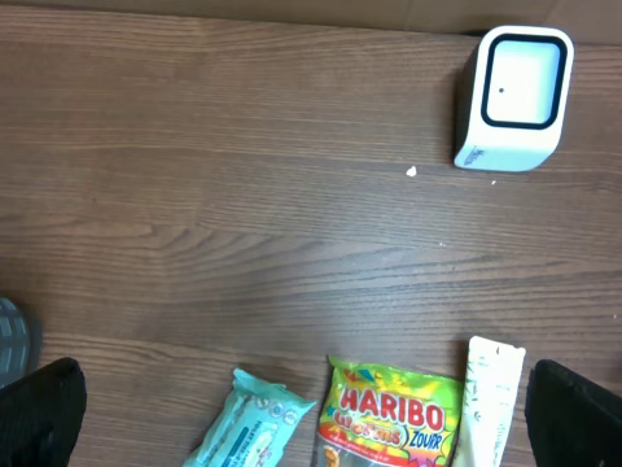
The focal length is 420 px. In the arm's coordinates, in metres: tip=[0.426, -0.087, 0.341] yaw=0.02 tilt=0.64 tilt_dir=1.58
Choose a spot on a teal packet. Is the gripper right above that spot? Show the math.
Teal packet: at (255, 423)
Spot straight below the gripper: (294, 327)
Offset right in the picture ≈ -0.035 m
Offset up in the picture ≈ -0.086 m
Picture right, in the arm's axes = (cos(yaw), sin(yaw)) = (cos(0.02), sin(0.02)) = (1.000, 0.020)
Picture up, in the arm's axes = (-sin(yaw), cos(yaw)) = (-0.020, 1.000)
Move = offset right × picture right + offset up × picture up = -0.035 × (1.000, 0.020) + (-0.086) × (-0.020, 1.000) = (-0.033, -0.087) m
Target = tip + move = (0.426, -0.087) + (-0.033, -0.087) = (0.393, -0.174) m
Length of the move = √((-0.033)² + (-0.087)²) = 0.093 m
Lined up (within 0.02 m)? 0.093 ≥ 0.02, so no
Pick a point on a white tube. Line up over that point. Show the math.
White tube: at (495, 358)
Spot straight below the gripper: (294, 327)
Offset right in the picture ≈ 0.193 m
Offset up in the picture ≈ -0.026 m
Picture right, in the arm's axes = (cos(yaw), sin(yaw)) = (cos(0.02), sin(0.02)) = (1.000, 0.020)
Picture up, in the arm's axes = (-sin(yaw), cos(yaw)) = (-0.020, 1.000)
Move = offset right × picture right + offset up × picture up = 0.193 × (1.000, 0.020) + (-0.026) × (-0.020, 1.000) = (0.194, -0.022) m
Target = tip + move = (0.426, -0.087) + (0.194, -0.022) = (0.620, -0.109) m
Length of the move = √(0.194² + (-0.022)²) = 0.195 m
Already lined up (within 0.02 m)? 0.195 ≥ 0.02, so no
